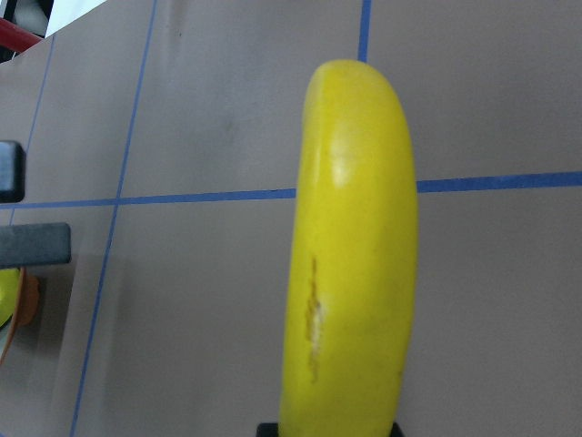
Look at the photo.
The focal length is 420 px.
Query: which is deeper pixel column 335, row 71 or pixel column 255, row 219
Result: Pixel column 255, row 219 is farther.
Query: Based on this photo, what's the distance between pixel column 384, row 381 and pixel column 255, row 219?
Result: Close to 35.8 cm.
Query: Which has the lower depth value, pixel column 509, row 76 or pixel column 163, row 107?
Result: Pixel column 509, row 76 is closer to the camera.
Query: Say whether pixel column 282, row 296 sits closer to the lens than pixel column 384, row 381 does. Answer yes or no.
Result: No.
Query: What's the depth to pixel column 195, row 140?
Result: About 54.2 cm.
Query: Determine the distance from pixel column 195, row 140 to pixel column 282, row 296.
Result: My estimate is 24.9 cm.
